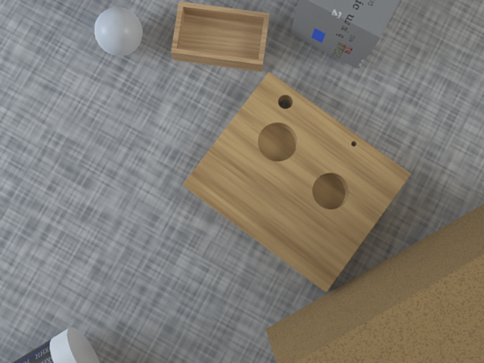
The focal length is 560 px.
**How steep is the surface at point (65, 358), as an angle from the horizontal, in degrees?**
15 degrees

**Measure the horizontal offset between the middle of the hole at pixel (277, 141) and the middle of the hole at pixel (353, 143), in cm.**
6.3 centimetres

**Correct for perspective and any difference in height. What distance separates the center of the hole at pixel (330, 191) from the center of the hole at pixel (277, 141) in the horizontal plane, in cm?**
5.9 centimetres

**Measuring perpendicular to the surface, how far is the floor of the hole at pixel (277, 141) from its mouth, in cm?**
1.4 centimetres

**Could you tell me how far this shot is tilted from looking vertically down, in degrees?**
6 degrees

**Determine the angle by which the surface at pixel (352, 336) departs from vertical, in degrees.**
89 degrees

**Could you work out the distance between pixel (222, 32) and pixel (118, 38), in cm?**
9.2 centimetres

